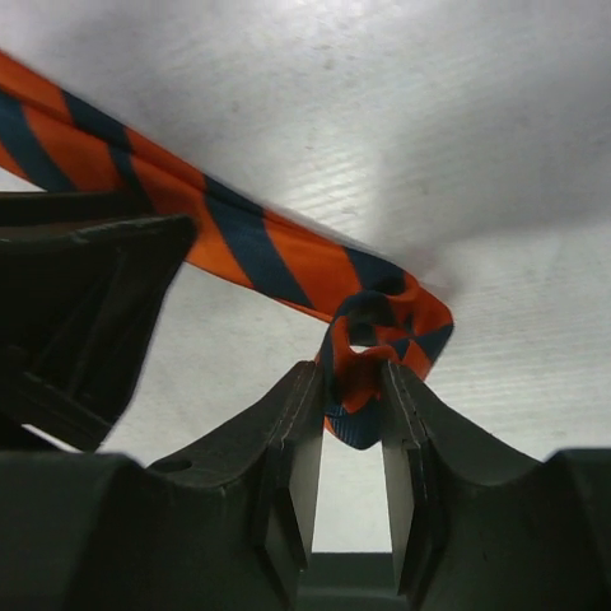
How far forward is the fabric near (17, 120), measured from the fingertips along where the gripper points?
3.5 in.

